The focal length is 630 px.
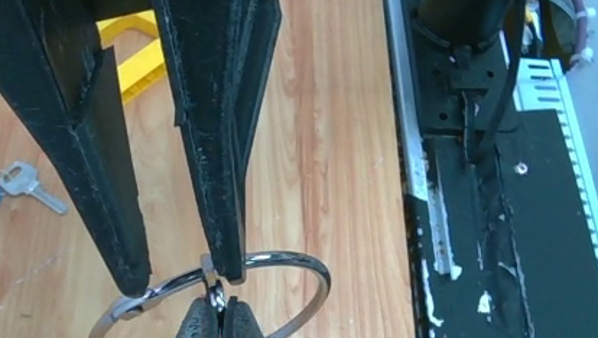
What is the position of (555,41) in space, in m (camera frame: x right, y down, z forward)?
(0.201, -0.099, 0.534)

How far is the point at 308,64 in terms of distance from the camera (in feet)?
1.603

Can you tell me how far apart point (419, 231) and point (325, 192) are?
0.222 feet

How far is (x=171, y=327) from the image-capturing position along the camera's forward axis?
370 millimetres

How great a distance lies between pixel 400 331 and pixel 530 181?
0.486ft

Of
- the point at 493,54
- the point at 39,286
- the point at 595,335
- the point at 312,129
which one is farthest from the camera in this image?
the point at 493,54

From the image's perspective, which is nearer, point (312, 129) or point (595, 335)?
point (595, 335)

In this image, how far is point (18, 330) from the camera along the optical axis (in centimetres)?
35.5

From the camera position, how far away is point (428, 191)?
1.472 ft

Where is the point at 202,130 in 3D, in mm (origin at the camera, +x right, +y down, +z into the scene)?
(-19, -7, 125)

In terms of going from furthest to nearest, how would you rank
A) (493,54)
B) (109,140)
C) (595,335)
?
(493,54)
(595,335)
(109,140)

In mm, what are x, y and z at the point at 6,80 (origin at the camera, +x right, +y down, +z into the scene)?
(-56, -17, 117)

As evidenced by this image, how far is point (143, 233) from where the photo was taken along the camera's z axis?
0.503ft

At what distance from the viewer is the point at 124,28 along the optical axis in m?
0.485

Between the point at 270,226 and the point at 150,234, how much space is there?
0.079 meters

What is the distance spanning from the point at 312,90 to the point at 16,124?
0.216 metres

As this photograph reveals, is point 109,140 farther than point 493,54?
No

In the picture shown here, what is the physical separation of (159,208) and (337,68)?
0.580 feet

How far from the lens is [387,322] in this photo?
1.280 feet

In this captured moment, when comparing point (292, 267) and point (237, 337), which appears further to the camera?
point (292, 267)

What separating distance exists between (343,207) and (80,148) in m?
0.313

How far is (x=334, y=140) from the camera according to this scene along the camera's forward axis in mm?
455

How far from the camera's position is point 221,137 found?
12.6 centimetres
